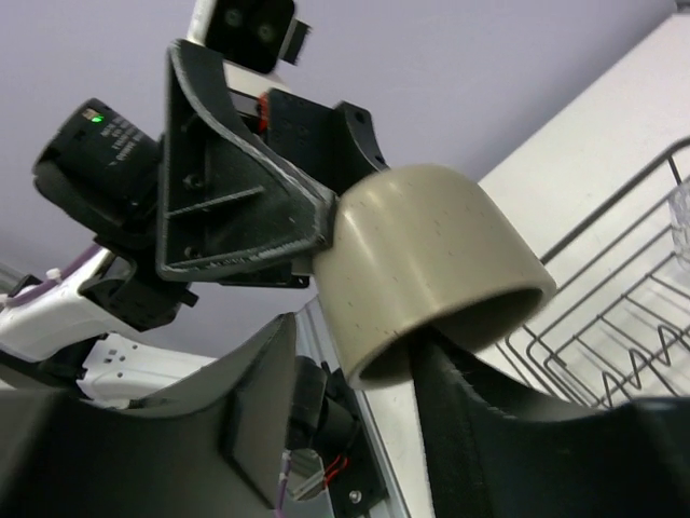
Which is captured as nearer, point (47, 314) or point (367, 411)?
point (47, 314)

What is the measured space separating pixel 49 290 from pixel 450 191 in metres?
0.38

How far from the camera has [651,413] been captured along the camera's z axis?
34 millimetres

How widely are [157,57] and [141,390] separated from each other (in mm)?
408

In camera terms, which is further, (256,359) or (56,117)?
(56,117)

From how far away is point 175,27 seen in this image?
525 millimetres

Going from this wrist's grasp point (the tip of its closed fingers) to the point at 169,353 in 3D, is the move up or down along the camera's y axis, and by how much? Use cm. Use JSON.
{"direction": "down", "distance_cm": 8.1}

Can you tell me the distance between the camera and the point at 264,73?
230 millimetres

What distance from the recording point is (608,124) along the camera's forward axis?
0.59m

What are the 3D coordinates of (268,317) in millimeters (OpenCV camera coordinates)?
(-156, 96, 781)

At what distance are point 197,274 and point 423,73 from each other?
0.58 m

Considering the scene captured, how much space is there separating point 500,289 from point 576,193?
52.2 cm

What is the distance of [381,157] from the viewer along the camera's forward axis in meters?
0.22

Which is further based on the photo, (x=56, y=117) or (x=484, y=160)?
(x=484, y=160)

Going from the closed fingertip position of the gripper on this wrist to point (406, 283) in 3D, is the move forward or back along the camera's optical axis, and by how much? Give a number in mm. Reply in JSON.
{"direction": "back", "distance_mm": 42}

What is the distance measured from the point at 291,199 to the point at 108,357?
0.43 m

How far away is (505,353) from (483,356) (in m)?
0.04

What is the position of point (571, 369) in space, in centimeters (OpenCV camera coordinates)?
(21.8, 10.4, 42.0)

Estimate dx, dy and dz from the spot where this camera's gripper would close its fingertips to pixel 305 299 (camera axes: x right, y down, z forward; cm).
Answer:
(-8.7, 4.4, 63.4)

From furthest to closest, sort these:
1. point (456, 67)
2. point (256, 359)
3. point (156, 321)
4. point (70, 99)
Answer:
point (456, 67) > point (70, 99) > point (156, 321) > point (256, 359)

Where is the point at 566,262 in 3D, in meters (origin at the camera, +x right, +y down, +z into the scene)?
(0.251, -0.004, 0.498)

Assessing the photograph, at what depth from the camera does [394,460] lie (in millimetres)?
478

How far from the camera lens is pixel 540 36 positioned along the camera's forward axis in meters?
0.65

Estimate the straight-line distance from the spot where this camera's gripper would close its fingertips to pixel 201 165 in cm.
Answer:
8.7

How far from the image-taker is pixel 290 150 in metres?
0.21

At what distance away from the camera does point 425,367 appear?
100 mm

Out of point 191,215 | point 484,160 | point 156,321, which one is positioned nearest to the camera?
point 191,215
